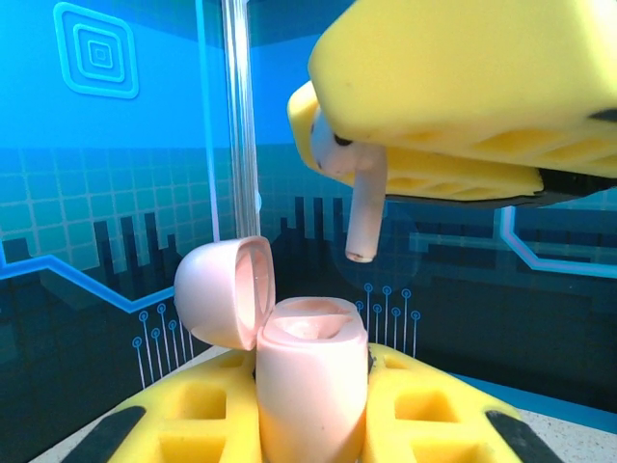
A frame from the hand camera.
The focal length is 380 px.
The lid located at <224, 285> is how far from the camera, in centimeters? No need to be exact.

7

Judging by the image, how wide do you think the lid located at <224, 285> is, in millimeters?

22

